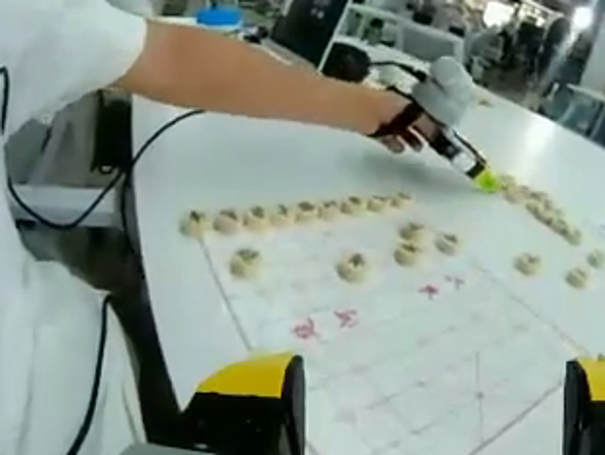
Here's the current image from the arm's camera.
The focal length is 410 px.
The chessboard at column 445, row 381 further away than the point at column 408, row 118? no
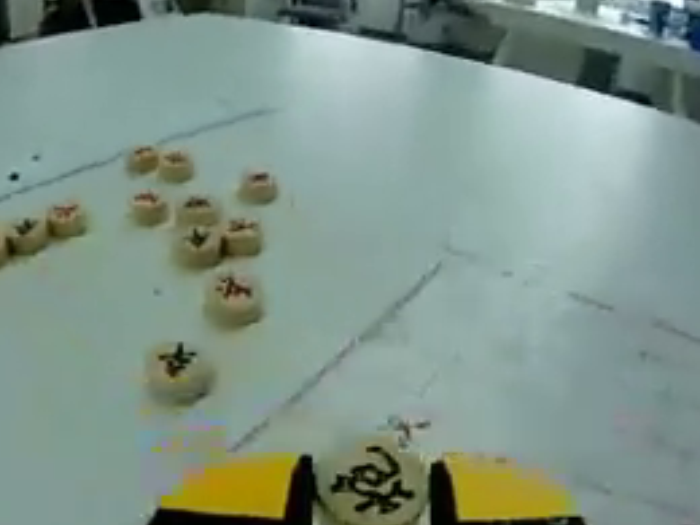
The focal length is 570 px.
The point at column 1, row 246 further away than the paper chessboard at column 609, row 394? yes
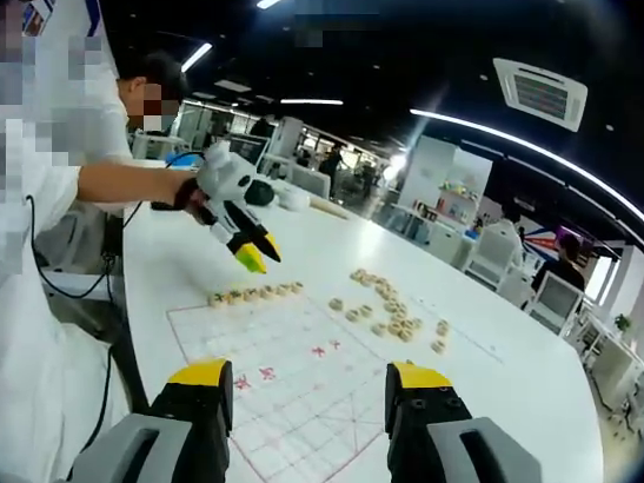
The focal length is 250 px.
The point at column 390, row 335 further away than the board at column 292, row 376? yes
